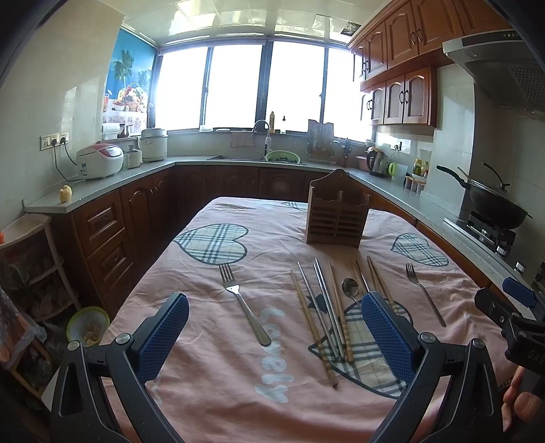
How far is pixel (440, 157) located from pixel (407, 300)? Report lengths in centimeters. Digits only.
105.1
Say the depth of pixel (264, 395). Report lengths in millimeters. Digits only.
178
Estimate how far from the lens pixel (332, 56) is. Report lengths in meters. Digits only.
1.711
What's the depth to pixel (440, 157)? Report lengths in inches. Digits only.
34.4
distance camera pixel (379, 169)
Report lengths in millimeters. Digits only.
1594
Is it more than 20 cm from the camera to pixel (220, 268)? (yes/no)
yes
